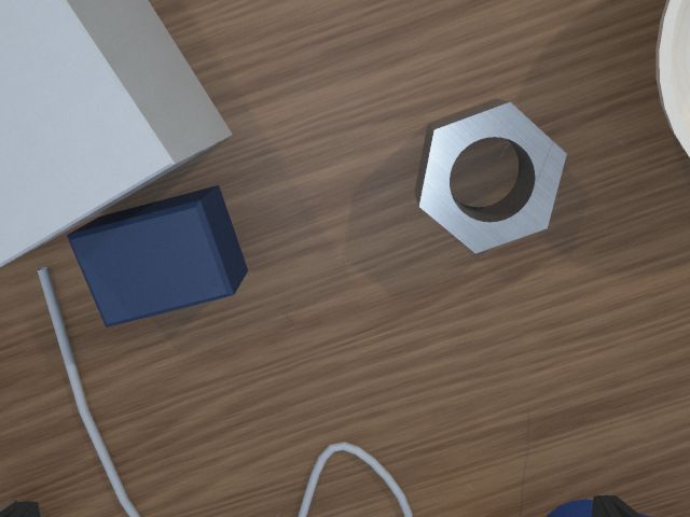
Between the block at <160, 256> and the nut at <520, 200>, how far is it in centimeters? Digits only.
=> 10.6
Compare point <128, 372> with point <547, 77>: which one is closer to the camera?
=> point <547, 77>
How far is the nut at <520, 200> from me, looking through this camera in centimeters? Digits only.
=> 18.4
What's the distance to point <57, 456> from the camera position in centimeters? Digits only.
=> 23.2
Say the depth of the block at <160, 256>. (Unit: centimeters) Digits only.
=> 18.1
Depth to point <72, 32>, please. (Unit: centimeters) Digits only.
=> 13.0
